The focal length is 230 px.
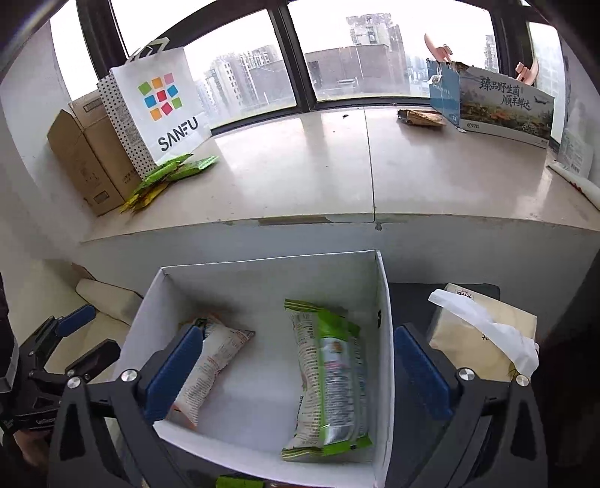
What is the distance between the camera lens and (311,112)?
602 millimetres

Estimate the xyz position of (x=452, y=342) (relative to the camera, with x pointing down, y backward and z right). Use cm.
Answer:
(7.7, -16.8, 14.6)

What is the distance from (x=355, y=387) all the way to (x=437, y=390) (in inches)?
6.00

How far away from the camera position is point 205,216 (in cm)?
32.4

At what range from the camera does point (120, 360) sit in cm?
19.6

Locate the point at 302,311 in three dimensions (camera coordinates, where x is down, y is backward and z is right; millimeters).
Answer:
(63, -275, 8)

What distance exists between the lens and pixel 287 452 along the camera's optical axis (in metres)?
0.170

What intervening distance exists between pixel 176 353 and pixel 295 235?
8.67 inches

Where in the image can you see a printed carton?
[503, 109]

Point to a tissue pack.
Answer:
[480,337]

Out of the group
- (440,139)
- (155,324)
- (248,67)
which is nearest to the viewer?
(155,324)

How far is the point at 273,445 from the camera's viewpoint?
202mm

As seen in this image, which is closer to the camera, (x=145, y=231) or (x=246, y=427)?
(x=246, y=427)

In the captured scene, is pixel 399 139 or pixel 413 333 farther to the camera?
pixel 399 139

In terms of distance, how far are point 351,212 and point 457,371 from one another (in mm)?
207

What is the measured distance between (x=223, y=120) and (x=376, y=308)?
0.836 meters

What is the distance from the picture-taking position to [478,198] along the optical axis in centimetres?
21.1

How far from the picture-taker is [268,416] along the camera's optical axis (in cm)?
23.0

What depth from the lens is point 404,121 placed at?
412mm

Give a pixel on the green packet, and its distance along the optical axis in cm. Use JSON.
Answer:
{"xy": [329, 379], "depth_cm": 19.5}
